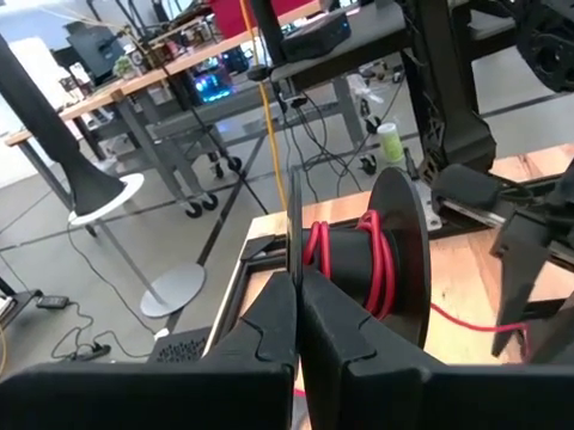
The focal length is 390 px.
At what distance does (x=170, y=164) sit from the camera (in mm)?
2648

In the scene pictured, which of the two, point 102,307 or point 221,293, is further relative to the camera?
point 102,307

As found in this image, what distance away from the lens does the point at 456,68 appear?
481 mm

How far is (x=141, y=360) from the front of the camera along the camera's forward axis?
1.73 meters

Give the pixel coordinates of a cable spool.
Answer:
(294,258)

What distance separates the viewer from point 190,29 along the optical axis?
212.0 centimetres

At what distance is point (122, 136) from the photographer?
3391 millimetres

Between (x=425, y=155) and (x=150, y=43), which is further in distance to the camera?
(x=150, y=43)

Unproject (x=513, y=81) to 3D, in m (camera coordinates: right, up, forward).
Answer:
(1.504, 0.887, 2.665)

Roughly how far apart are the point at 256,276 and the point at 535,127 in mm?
2094

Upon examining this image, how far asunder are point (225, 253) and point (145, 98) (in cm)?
111.4

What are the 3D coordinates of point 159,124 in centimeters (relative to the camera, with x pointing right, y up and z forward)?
(-82.9, 58.6, 246.5)

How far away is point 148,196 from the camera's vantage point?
135.36 inches

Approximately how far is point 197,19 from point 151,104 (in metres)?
0.65

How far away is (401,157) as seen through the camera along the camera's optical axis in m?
2.29

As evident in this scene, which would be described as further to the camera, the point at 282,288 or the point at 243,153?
the point at 243,153

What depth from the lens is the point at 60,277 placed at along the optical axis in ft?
9.03

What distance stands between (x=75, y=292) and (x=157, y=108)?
1341 mm
